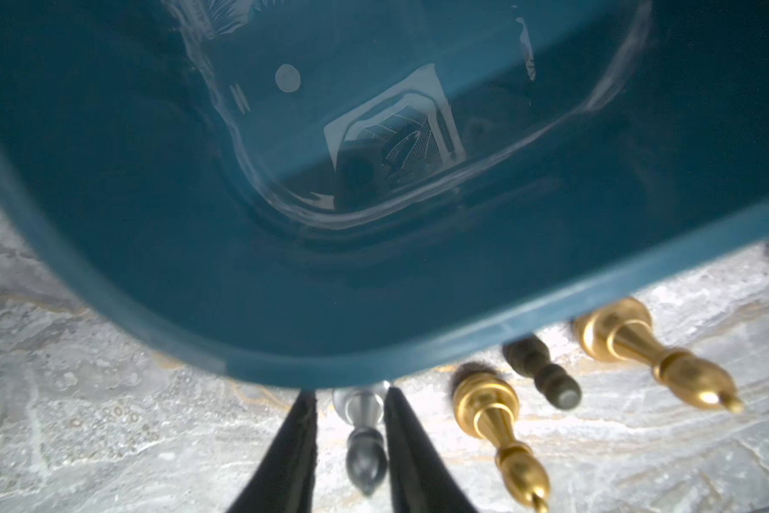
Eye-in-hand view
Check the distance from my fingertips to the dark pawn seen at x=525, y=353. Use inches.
2.6 inches

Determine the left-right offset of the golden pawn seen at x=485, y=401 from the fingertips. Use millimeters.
50 millimeters to the right

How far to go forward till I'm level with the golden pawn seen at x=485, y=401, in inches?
0.3 inches

